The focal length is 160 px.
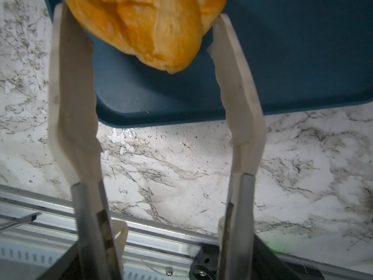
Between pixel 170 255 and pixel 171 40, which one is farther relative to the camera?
pixel 170 255

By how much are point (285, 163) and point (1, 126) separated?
0.292 m

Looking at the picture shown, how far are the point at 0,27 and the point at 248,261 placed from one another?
0.705ft

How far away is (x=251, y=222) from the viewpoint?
6.8cm

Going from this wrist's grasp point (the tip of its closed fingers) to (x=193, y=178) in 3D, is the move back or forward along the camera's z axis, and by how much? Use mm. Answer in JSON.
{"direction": "forward", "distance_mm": 85}

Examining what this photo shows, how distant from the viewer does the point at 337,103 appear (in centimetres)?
14.4

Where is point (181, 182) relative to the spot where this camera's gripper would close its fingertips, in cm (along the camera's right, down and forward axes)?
(0.4, -0.2, 8.5)

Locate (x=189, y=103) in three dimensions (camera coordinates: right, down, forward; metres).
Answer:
(0.002, -0.031, 0.140)

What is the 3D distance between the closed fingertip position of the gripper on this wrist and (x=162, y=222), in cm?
12.3

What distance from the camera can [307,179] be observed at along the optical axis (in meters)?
0.194

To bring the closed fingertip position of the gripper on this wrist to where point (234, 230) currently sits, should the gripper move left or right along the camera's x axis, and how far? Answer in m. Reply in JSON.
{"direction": "right", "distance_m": 0.030}

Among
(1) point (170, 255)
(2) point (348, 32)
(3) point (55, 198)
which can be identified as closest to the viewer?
(2) point (348, 32)

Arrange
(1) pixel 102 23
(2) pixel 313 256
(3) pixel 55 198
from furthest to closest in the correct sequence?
1. (2) pixel 313 256
2. (3) pixel 55 198
3. (1) pixel 102 23

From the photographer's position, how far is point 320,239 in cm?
24.2

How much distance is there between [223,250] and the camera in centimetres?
6.8

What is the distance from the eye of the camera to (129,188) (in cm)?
17.8

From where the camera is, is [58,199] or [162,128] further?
[58,199]

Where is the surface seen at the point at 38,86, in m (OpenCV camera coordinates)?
(-0.131, -0.045, 0.124)

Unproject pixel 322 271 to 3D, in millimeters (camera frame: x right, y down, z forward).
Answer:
(209, 189, 272)

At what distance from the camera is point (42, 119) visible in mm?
136

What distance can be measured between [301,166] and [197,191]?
11.7cm

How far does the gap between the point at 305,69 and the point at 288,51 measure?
0.021 meters

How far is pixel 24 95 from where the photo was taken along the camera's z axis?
0.413ft

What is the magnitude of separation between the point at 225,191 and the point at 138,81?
14.8 centimetres

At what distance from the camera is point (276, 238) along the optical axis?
0.234 meters

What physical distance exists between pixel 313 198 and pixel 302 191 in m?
0.019

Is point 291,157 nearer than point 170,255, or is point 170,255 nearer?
point 291,157
